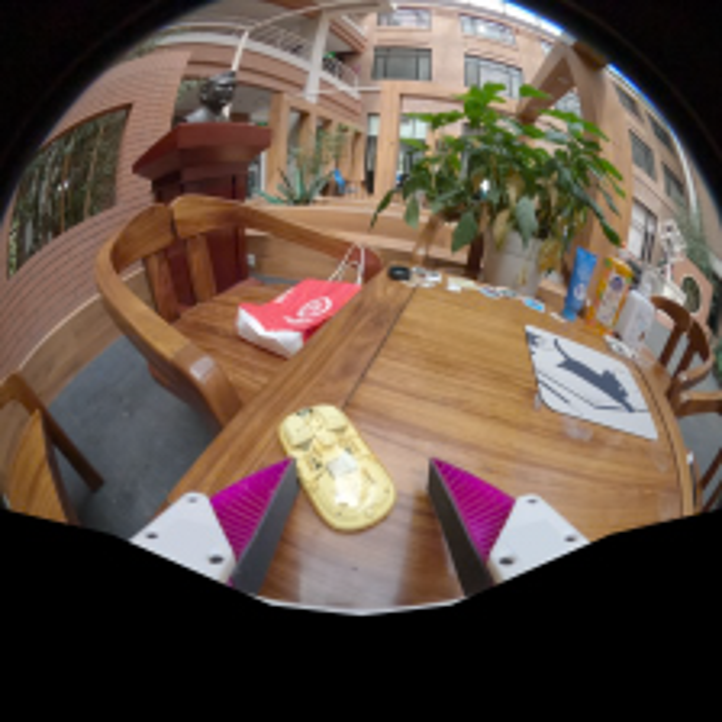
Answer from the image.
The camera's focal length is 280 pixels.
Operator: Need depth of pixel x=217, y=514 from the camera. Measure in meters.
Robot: 0.090 meters
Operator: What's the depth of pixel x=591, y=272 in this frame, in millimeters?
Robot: 413 millimeters
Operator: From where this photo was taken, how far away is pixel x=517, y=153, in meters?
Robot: 0.615 meters
